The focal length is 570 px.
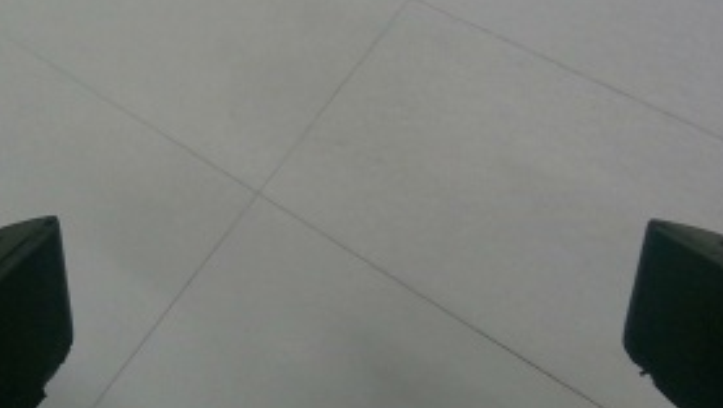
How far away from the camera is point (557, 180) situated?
181 mm

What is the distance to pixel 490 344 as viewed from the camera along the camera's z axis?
161 millimetres

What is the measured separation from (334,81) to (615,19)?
0.098 metres

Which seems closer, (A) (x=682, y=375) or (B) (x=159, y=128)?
(A) (x=682, y=375)

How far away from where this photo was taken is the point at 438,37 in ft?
0.658

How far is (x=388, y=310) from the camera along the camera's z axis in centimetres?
16.4

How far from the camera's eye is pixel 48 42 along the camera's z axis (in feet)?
0.651

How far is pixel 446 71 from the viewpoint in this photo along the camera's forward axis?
19.5cm

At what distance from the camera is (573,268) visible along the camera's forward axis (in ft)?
0.557

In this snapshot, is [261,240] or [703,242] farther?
[261,240]

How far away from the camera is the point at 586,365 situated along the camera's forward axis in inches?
6.28

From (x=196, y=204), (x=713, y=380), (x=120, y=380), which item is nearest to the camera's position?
(x=713, y=380)

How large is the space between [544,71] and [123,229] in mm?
147

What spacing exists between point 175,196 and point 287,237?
0.129ft

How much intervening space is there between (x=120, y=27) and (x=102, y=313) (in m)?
0.107

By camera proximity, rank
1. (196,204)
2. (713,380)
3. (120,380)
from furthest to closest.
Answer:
(196,204), (120,380), (713,380)

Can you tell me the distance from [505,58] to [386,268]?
0.278 feet

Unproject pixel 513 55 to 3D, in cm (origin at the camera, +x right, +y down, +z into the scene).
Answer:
(5.0, -5.0, 19.8)

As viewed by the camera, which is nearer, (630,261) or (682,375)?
(682,375)

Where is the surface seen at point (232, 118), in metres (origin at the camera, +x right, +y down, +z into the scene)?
(-0.044, -0.029, 0.187)

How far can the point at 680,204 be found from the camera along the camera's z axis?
0.585 feet

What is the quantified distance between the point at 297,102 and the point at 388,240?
5.7 centimetres

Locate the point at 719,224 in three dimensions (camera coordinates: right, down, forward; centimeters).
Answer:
(10.2, 0.6, 17.6)
